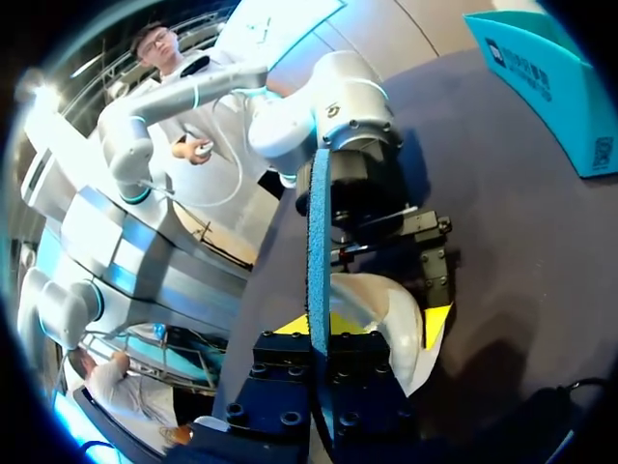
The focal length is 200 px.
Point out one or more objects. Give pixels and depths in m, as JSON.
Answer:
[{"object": "insole", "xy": [319, 233], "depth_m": 0.076}]

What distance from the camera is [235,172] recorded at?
7.275ft

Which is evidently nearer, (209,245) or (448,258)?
(448,258)

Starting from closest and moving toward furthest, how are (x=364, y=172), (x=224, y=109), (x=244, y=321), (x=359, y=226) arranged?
(x=364, y=172) < (x=359, y=226) < (x=244, y=321) < (x=224, y=109)

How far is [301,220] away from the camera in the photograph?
1.397 ft

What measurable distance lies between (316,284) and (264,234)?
2.495m

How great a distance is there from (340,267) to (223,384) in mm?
419

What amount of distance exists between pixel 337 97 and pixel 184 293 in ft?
2.395

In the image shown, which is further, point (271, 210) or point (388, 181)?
point (271, 210)

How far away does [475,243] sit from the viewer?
16.4 cm

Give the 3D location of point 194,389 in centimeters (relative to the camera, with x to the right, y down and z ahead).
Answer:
(-101.2, 119.6, 103.2)

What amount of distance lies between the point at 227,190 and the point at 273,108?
7.259 ft

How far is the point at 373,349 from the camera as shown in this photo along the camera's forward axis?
0.072 metres

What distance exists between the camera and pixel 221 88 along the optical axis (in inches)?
15.05

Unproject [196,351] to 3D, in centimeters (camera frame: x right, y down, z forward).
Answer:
(-111.6, 100.5, 134.4)

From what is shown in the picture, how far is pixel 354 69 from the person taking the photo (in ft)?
0.637

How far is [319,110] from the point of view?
20.7 centimetres

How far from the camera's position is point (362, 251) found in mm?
192
